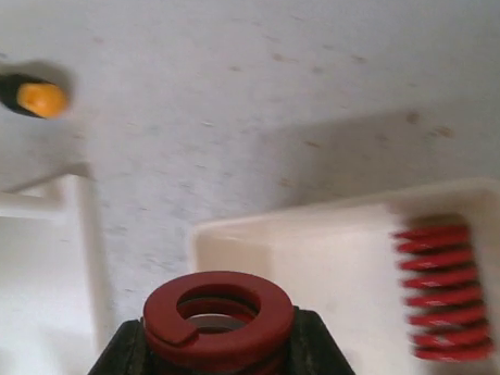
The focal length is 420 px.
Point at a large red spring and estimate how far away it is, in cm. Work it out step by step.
Pixel: (452, 320)
Edge pixels: (433, 226), (455, 361)
Apparent size = √((455 - 433)² + (361 - 226)²) = 137 px
True size ≈ 5.0 cm
Depth = focal length × true size / apparent size = 420 × 5.0 / 137 = 15.3 cm
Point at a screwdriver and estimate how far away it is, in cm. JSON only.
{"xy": [27, 95], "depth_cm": 27.3}
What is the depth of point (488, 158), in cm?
18.1
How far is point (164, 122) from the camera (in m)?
0.257
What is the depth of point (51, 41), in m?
0.307
